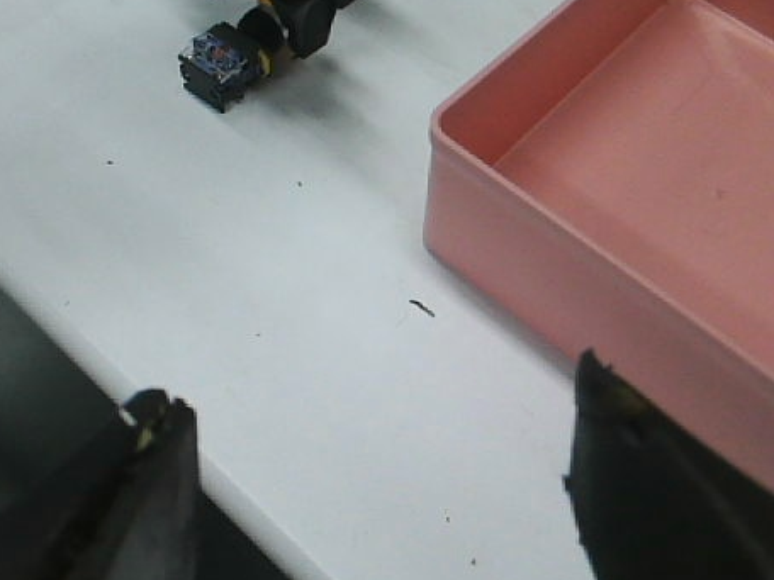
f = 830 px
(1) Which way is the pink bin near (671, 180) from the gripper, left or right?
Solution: right
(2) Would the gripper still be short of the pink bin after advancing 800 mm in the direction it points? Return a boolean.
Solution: false
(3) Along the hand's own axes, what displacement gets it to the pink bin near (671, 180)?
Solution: 177 mm right; 84 mm down; 376 mm forward
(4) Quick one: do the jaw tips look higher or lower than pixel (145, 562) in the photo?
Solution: higher
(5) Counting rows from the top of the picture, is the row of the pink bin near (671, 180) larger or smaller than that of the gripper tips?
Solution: smaller
